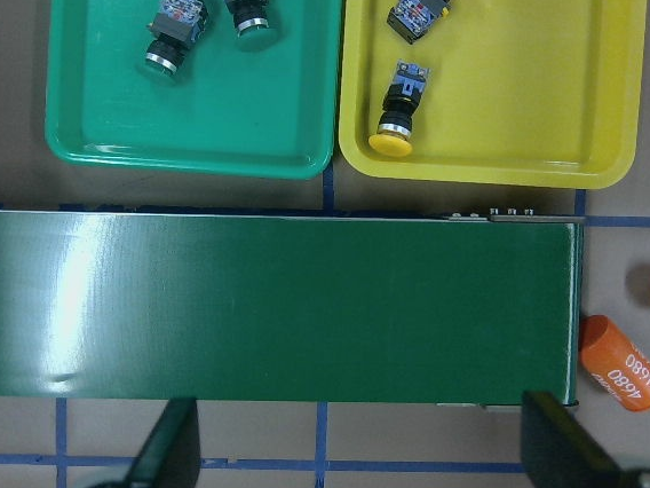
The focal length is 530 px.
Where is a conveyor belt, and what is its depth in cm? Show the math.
Pixel: (73, 282)
Opposite edges: (261, 400), (265, 217)
Size in the image = sqrt((265 - 261)**2 + (400 - 217)**2) = 183 px
Physical size ~ 15.0 cm
Depth = focal length * physical size / size in the image = 530 * 15.0 / 183 = 43.4 cm
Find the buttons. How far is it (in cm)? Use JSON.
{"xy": [402, 110], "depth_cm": 45.5}
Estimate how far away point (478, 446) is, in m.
0.513
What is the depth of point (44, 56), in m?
0.483
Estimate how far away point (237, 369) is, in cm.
43.4
